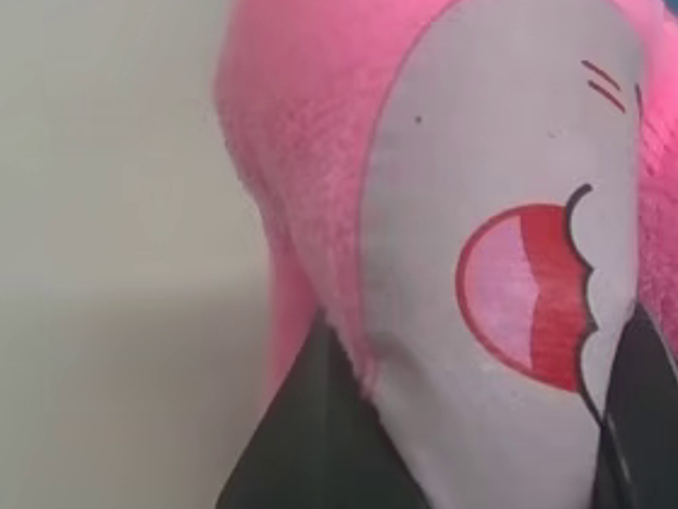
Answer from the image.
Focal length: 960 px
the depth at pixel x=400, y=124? 67 mm.
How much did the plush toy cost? Can't tell from the photo.
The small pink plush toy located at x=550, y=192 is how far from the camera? 65 mm.
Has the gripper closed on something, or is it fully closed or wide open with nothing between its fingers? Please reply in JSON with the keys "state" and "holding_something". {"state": "closed on an object", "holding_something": true}
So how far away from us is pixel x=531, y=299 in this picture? 63 mm.
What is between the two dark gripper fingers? A pink plush toy with a pale printed face is between the fingers.
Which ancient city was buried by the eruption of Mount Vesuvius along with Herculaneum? Pompeii was buried along with Herculaneum in AD 79.
